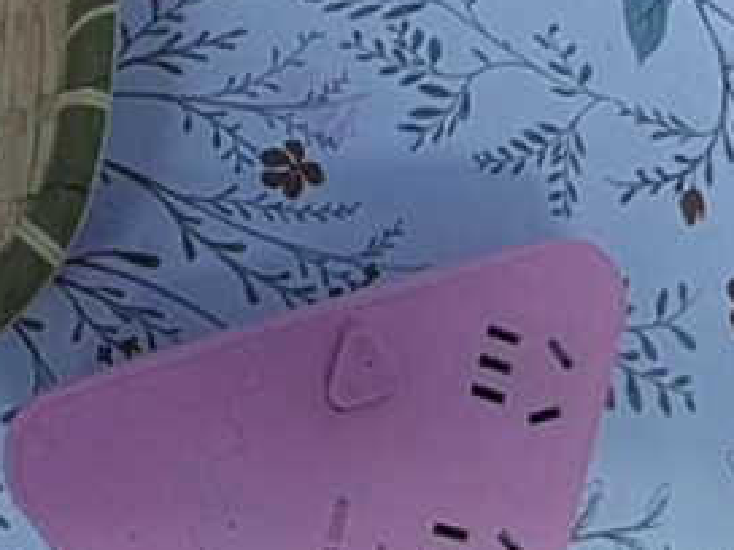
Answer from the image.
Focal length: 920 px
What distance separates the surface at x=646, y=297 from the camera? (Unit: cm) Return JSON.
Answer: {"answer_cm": 23.2}
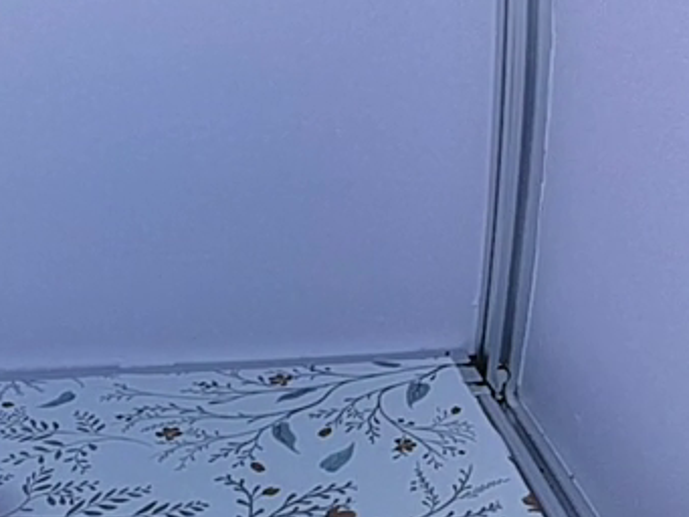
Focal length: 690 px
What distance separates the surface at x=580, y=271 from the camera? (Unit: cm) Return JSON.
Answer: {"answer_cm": 42.8}
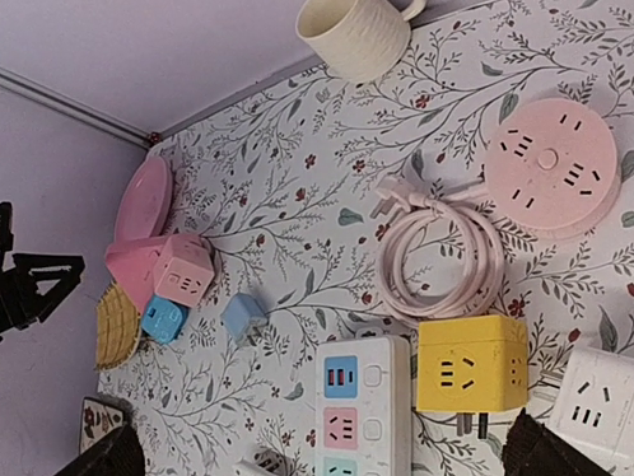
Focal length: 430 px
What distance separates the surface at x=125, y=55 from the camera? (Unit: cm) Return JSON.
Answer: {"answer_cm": 61.1}
